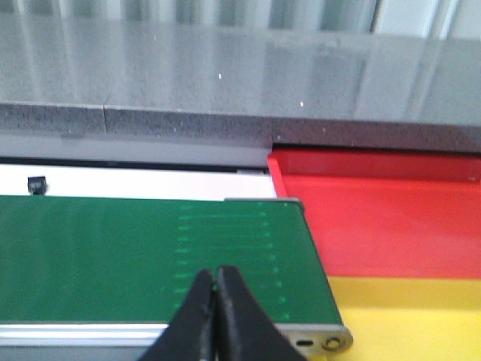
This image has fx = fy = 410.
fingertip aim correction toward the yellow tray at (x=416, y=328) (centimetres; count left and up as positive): (-17.2, -16.9)
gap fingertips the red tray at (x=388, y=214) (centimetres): 44.4
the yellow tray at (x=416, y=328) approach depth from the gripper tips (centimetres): 19.7
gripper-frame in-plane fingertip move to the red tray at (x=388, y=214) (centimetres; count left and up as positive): (-20.9, -13.7)
